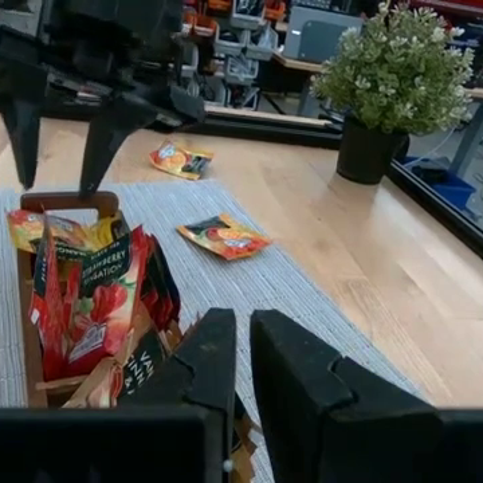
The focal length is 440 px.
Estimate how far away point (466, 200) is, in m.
2.596
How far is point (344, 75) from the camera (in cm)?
53.2
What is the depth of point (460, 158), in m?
2.791
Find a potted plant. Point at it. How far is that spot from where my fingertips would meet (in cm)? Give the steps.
Where the fingertips would meet: pixel (243, 319), depth ~ 10.9 cm
Potted plant: pixel (395, 75), depth ~ 50.1 cm
Forward = object depth - fingertip depth = 50.1 - 10.9 = 39.2 cm
Right of the fingertips ~ 21.3 cm
Down from the fingertips ~ -21.4 cm
Total distance = sqrt(forward**2 + right**2 + down**2) = sqrt(39.2**2 + 21.3**2 + (-21.4)**2) = 49.5 cm
